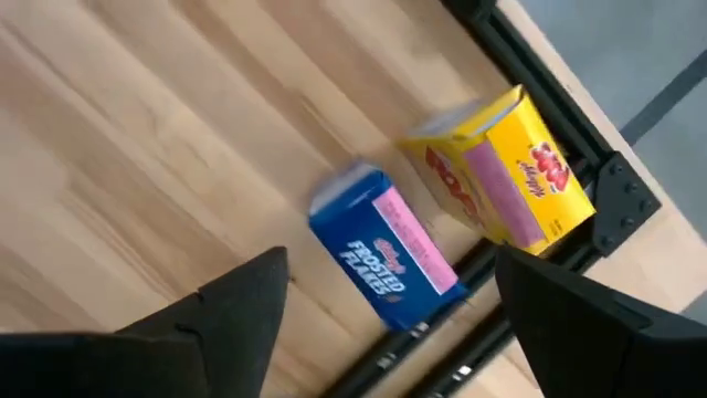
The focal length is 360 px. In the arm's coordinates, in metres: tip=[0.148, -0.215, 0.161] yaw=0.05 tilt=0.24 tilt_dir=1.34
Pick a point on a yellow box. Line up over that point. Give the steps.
Yellow box: at (503, 176)
Going straight down, the gripper lands at: (377, 229)
Error right in the image: about 0.054 m
Error up in the image: about 0.023 m
Image right, in the arm's axes = (cos(yaw), sin(yaw)) = (cos(0.05), sin(0.05)) = (0.999, 0.050)
Image up, in the arm's axes = (-sin(yaw), cos(yaw)) = (-0.050, 0.999)
Move = error right * image right + error up * image up = 0.054 * (0.999, 0.050) + 0.023 * (-0.050, 0.999) = (0.053, 0.026) m
Target = tip + move = (0.148, -0.215) + (0.053, 0.026) = (0.201, -0.189) m
Length of the move = sqrt(0.053^2 + 0.026^2) = 0.059 m
Lined up before the move (within 0.02 m)? 0.059 >= 0.02, so no
